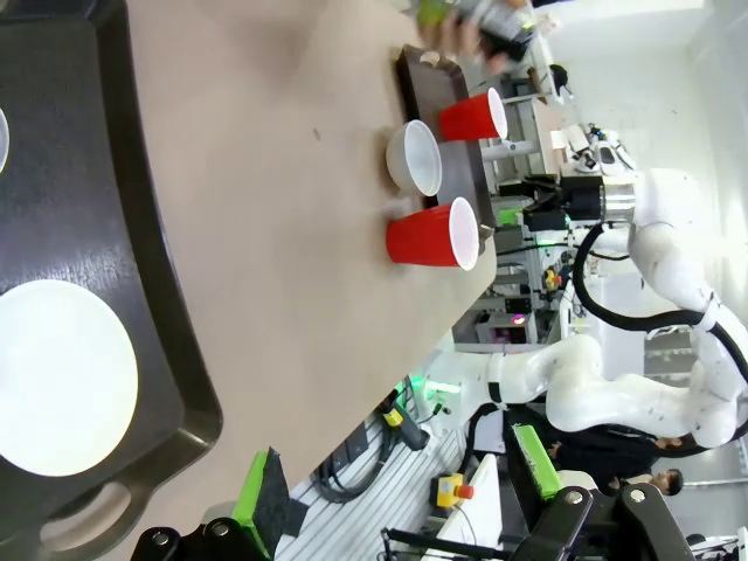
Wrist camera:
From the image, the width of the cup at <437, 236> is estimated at 0.078 m.
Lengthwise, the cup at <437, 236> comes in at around 0.127 m.
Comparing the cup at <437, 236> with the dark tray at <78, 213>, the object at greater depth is the cup.
